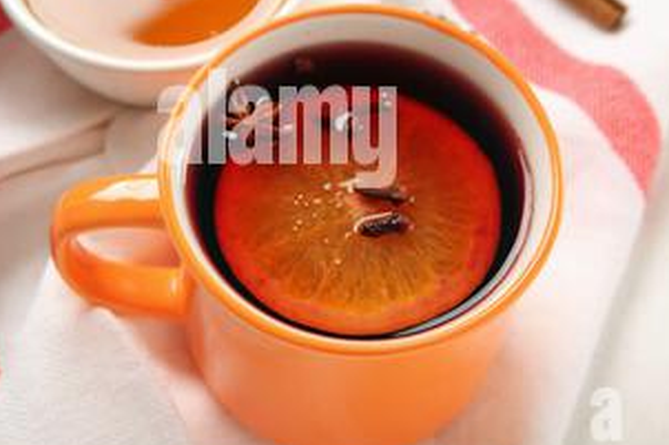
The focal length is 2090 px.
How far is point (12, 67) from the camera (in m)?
0.55
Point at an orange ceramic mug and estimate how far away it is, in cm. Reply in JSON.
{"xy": [273, 348], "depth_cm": 44.0}
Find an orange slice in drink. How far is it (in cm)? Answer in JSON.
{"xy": [364, 229], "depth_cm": 45.0}
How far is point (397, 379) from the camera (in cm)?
44.5
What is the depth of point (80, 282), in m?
0.48
